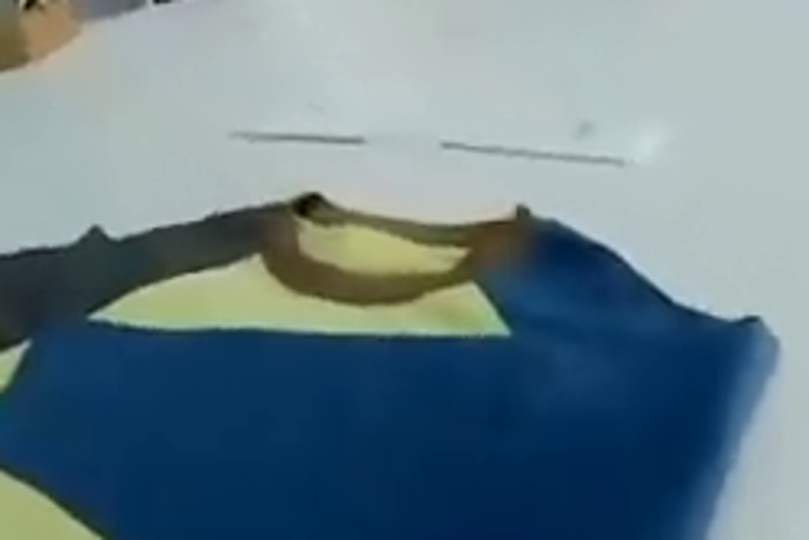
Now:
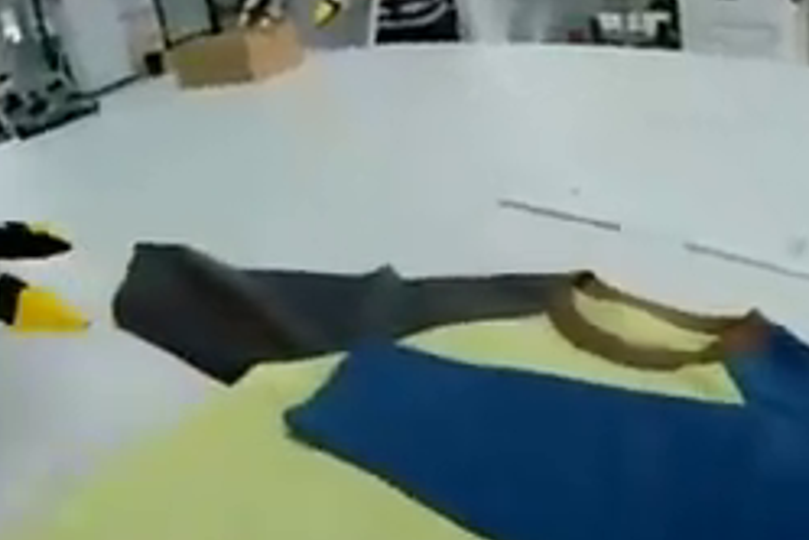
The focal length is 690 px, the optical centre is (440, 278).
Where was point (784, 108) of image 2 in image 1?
out of view
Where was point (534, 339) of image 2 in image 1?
[245, 289]
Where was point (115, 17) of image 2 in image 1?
out of view
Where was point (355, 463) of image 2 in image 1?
[28, 482]
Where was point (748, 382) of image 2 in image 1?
[513, 302]
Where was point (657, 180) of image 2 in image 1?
[420, 85]
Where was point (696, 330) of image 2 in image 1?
[444, 244]
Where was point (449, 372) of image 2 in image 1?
[143, 344]
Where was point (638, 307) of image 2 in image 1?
[372, 227]
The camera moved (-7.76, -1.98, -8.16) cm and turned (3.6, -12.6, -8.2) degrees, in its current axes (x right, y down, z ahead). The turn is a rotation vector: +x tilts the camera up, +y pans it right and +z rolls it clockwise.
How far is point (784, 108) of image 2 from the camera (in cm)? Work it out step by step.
In image 1: out of view, so can't triangulate
Depth by eye ≈ 71.3 cm
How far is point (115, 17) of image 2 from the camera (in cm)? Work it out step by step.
In image 1: out of view, so can't triangulate
Depth by eye ≈ 500.1 cm
